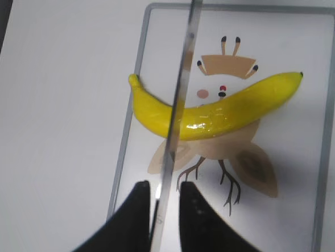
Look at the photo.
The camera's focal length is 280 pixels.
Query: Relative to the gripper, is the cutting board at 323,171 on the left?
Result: no
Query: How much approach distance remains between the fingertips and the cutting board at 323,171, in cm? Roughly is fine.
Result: about 15 cm
